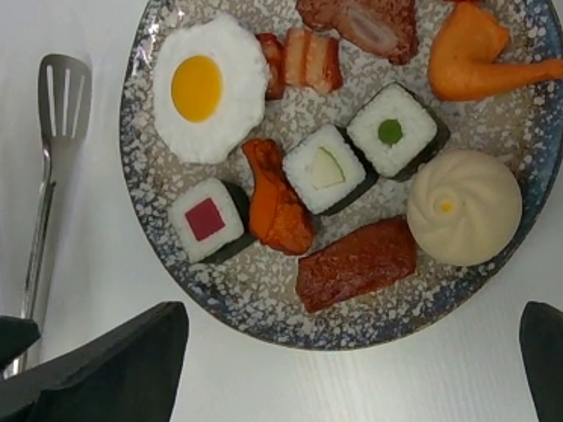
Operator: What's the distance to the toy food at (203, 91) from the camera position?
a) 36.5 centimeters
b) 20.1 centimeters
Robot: a)
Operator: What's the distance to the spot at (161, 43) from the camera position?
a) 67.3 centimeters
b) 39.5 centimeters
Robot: b)
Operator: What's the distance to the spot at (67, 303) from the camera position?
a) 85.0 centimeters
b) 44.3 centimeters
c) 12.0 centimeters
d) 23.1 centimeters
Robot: b)
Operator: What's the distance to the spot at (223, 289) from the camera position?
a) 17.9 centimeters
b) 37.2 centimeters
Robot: b)
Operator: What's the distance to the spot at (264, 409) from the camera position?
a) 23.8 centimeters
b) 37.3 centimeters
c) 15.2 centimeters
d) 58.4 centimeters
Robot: b)
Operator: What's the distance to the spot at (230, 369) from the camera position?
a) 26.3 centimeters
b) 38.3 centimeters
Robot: b)
